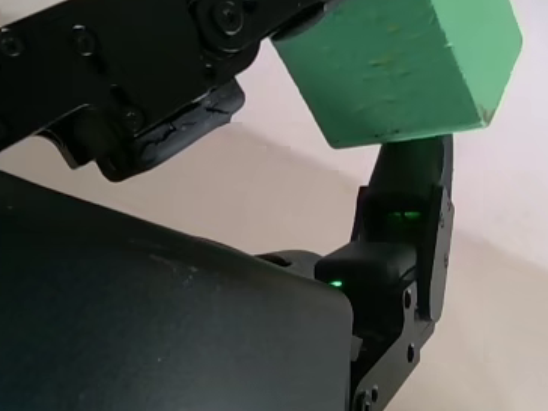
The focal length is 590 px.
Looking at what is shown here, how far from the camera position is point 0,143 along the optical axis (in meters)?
0.075

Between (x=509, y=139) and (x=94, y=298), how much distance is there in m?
0.444

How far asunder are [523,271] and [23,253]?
2.677 feet

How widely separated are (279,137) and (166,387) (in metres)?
0.671

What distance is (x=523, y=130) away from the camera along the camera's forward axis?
0.429m

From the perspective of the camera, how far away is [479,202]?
23.96 inches

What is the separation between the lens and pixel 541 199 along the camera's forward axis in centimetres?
53.5

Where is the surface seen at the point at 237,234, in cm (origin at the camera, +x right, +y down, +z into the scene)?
(-4.9, 3.7, 81.5)

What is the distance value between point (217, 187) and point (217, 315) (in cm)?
72.7

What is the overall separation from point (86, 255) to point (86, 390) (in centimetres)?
1.3

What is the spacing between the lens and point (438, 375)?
0.844m

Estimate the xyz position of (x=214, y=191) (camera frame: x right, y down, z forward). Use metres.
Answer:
(-0.079, -0.019, 0.798)

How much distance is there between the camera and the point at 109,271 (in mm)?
63

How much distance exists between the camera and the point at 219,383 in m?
0.075

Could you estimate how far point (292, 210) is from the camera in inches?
31.87

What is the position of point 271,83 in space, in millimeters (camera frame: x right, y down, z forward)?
(-2, -119, 572)

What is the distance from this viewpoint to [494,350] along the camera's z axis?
0.837m
